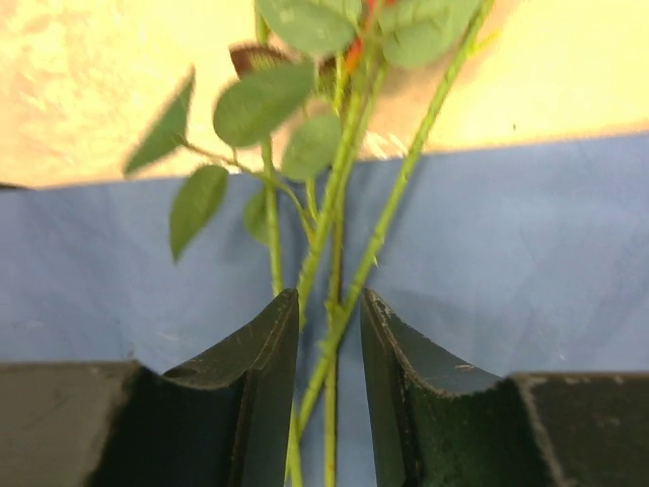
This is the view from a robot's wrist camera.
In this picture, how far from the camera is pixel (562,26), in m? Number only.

0.17

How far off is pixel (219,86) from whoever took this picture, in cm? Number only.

19

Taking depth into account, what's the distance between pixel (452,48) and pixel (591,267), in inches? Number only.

5

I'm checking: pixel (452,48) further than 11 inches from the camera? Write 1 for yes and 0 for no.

0

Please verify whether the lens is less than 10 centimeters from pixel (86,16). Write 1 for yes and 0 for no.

0

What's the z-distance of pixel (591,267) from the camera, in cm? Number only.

17

